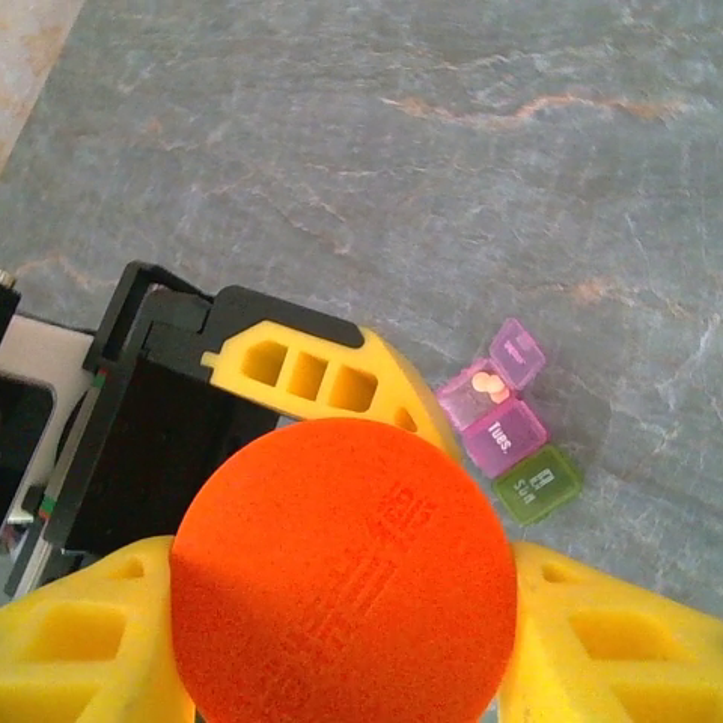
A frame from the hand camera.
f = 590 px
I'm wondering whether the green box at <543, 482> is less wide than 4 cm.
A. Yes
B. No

A. Yes

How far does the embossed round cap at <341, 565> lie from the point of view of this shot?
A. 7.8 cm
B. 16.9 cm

A. 7.8 cm

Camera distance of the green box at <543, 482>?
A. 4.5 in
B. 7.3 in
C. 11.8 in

C. 11.8 in

